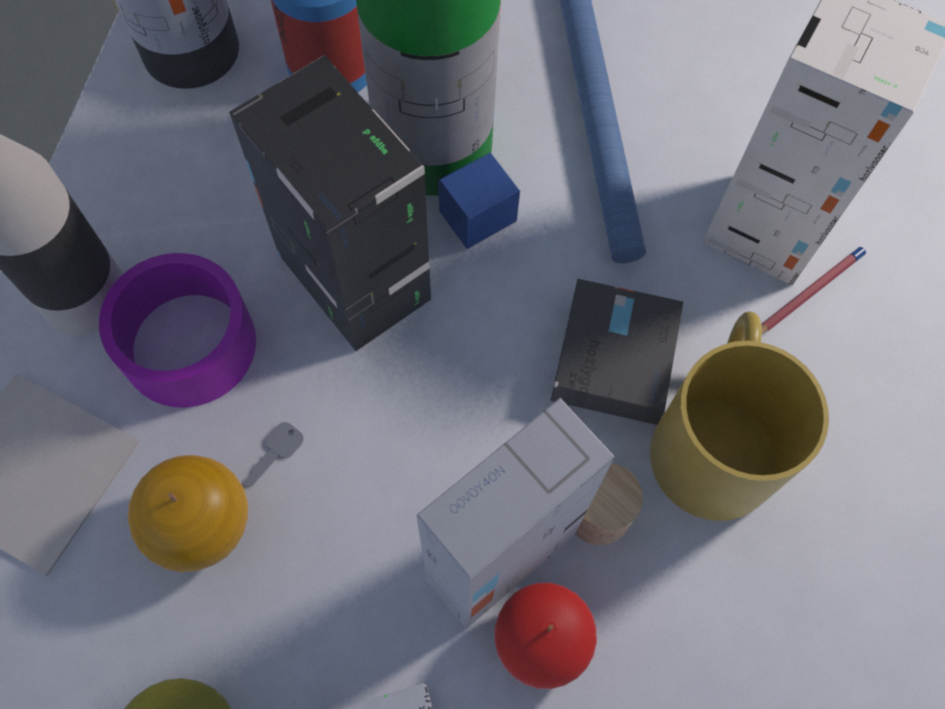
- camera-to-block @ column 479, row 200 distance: 67 cm.
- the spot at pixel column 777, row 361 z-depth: 59 cm.
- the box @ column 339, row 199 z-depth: 53 cm.
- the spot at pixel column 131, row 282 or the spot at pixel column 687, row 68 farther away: The spot at pixel column 687, row 68.
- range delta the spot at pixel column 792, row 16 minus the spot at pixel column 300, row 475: 15 cm.
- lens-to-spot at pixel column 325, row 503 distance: 64 cm.
